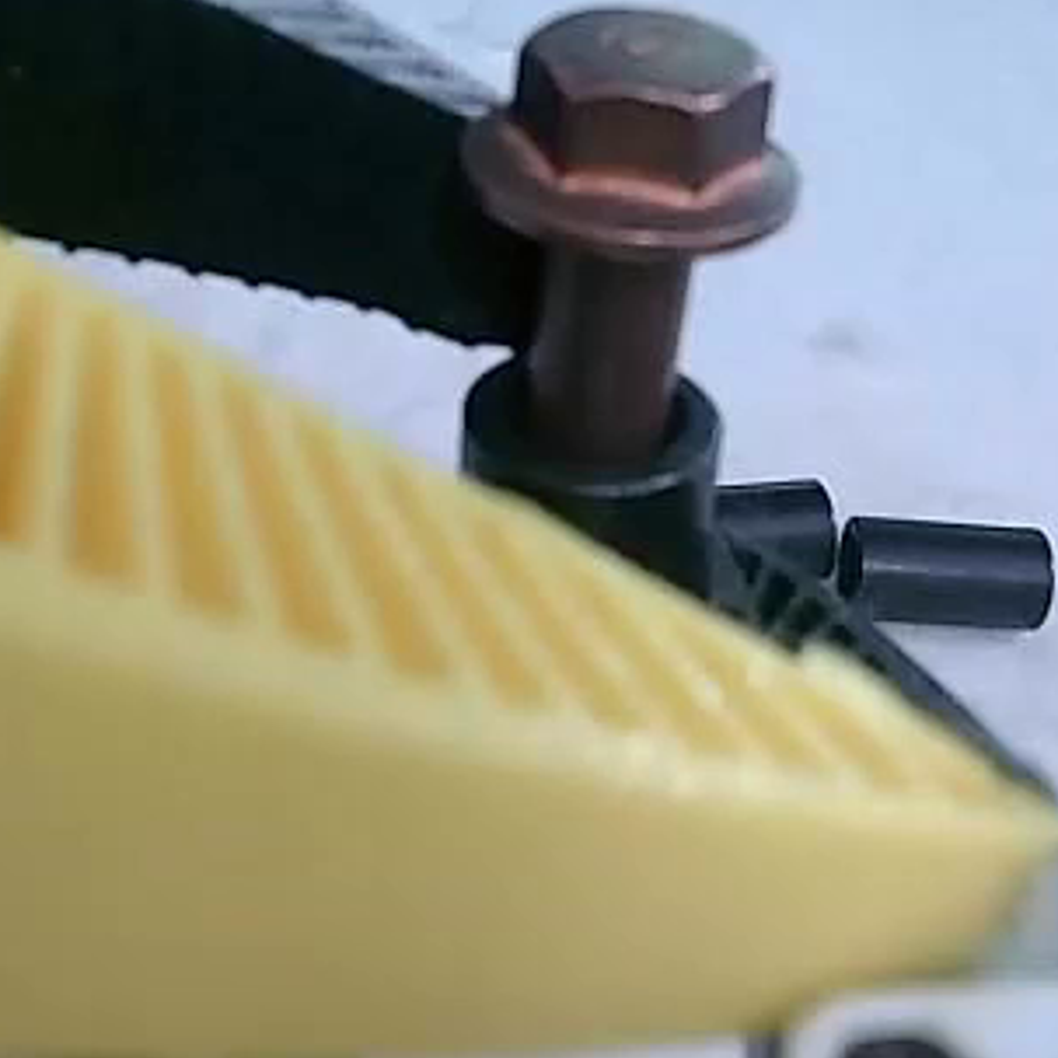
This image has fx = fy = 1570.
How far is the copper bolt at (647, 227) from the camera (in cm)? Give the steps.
Actual span ≈ 1.6 cm
Endpoints: (549, 252), (793, 191)
Apparent span = √((793 − 549)² + (252 − 191)²) = 252 px
Distance from the camera = focal length × actual span ÷ apparent span = 1570 × 1.6 ÷ 252 = 10.0 cm
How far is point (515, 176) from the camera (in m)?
0.097
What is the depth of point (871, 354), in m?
0.343
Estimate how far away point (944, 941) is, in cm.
8.3
